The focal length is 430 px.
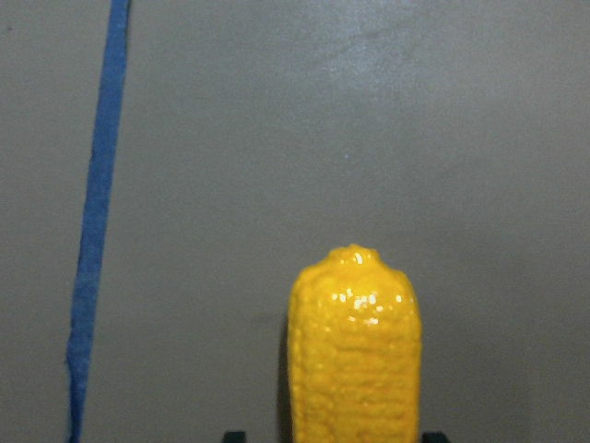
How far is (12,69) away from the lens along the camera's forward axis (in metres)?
0.170

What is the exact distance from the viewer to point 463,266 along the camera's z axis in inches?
6.40

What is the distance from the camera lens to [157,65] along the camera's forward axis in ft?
0.554

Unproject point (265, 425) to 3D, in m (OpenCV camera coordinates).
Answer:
(-0.011, 0.077, 0.160)

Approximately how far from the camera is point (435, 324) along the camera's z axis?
0.161 meters

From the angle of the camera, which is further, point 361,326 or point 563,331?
point 563,331

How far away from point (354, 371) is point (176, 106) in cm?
11.8

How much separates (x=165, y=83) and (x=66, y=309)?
0.314ft

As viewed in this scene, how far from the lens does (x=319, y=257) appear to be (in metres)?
0.163

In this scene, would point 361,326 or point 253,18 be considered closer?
point 361,326

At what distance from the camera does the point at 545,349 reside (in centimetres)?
16.0

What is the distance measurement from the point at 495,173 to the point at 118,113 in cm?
14.9

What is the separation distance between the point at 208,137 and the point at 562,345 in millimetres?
157

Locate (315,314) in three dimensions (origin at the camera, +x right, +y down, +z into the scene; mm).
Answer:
(6, 28, 128)

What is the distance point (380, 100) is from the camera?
16.7cm

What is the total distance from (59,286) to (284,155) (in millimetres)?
101

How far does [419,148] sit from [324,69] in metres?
0.049

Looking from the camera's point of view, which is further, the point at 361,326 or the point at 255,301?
the point at 255,301

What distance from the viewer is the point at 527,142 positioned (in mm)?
165

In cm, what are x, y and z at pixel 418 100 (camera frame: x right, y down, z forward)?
(4.8, -4.7, 16.7)

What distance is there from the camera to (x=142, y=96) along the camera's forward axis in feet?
0.552
